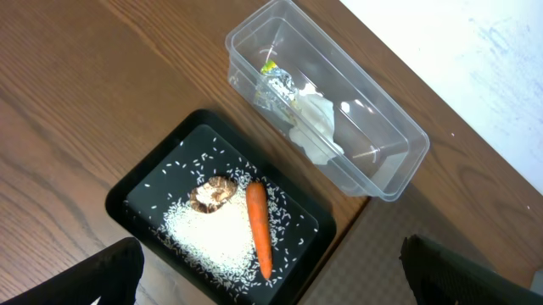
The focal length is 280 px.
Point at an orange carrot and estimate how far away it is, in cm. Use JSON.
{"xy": [257, 202], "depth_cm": 38.8}
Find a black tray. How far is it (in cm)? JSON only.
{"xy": [138, 202], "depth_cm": 37.1}
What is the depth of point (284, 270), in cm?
40.4
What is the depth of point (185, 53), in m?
0.442
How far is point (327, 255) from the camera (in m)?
0.430
